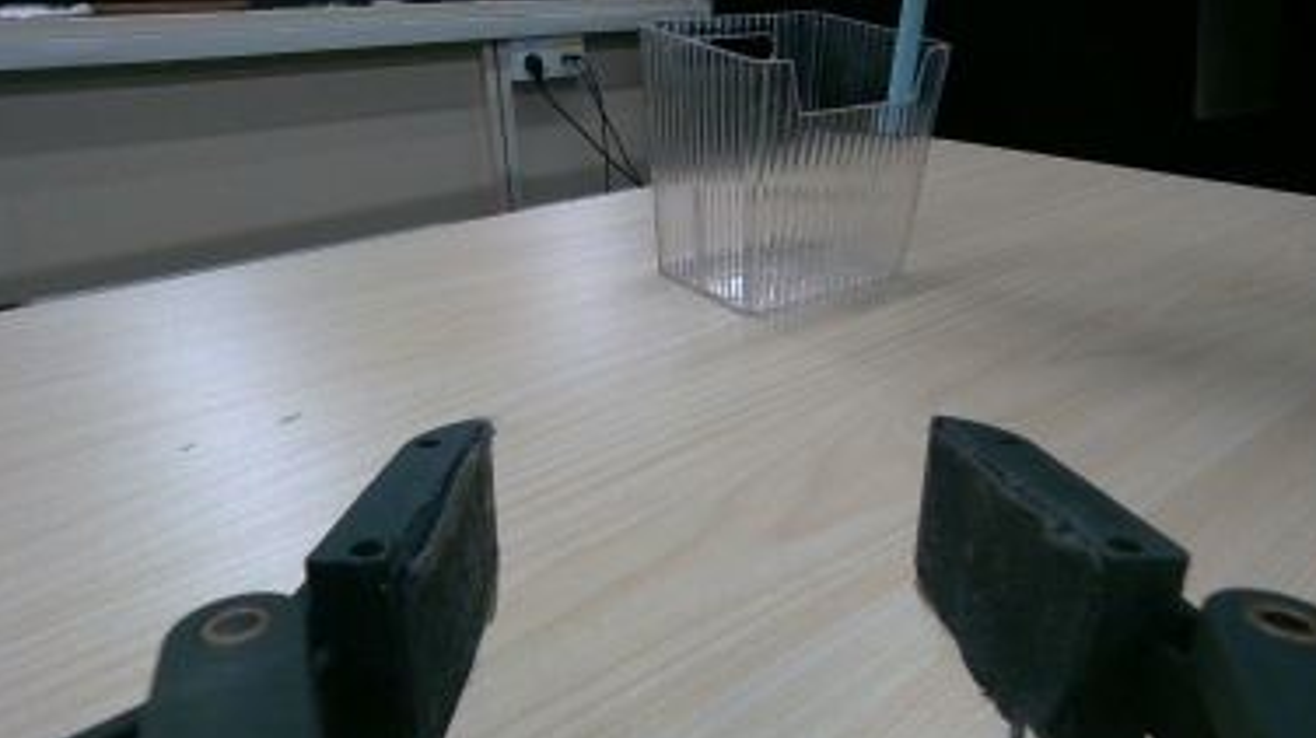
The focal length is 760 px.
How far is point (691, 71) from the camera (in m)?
0.31
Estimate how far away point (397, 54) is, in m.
1.41
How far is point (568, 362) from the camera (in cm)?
30.2
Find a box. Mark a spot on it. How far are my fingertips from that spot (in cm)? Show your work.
Where the fingertips would meet: pixel (715, 466), depth ≈ 11.4 cm
Box: pixel (785, 162), depth ≈ 30.4 cm
Ahead = object depth - fingertip depth = 30.4 - 11.4 = 19.0 cm
Right of the fingertips ≈ 4.4 cm
Down from the fingertips ≈ -10.9 cm
Total distance = √(ahead² + right² + down²) = √(19.0² + 4.4² + (-10.9)²) = 22.3 cm
